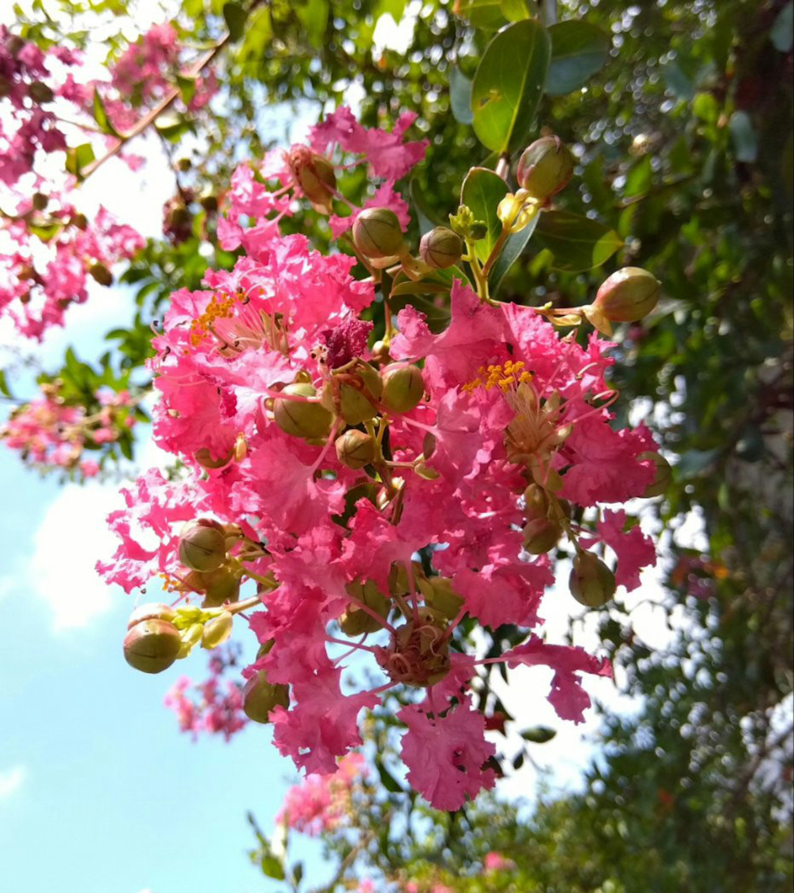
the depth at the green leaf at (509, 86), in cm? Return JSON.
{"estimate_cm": 25.0}
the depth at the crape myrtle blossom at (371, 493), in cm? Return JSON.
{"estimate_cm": 21.0}
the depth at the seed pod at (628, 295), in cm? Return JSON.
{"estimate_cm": 21.8}
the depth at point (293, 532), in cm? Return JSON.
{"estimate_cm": 19.8}
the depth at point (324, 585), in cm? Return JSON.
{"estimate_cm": 19.5}
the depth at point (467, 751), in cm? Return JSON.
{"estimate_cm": 19.7}
